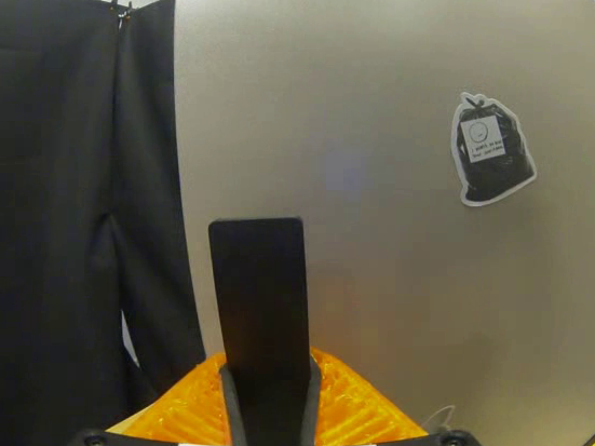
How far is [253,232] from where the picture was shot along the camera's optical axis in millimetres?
90

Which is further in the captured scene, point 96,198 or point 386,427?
point 96,198

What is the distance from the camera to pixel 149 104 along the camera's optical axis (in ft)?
2.032

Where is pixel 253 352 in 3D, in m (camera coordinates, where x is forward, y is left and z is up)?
(0.095, 0.013, -0.044)

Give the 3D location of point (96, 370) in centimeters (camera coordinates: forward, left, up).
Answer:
(49.0, 35.6, -31.1)

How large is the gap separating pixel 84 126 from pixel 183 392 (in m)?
0.645

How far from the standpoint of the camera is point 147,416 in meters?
0.074

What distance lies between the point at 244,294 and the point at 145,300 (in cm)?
60.4

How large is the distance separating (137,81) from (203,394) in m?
0.705

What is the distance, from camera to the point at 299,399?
0.311ft

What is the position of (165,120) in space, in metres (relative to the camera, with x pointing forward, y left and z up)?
(0.636, 0.268, 0.238)

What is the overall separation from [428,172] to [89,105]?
683 mm

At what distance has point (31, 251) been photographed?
461mm

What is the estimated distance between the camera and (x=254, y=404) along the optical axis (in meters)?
0.097

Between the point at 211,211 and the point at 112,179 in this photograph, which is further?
the point at 112,179

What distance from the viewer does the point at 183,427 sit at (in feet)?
0.235

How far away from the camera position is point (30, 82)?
451 millimetres

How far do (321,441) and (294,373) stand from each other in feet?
0.091

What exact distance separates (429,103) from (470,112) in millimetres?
13

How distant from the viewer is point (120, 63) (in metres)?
0.587

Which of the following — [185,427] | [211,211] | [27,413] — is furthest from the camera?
[27,413]

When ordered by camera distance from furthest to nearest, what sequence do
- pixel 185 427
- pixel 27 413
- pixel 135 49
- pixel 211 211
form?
1. pixel 135 49
2. pixel 27 413
3. pixel 211 211
4. pixel 185 427
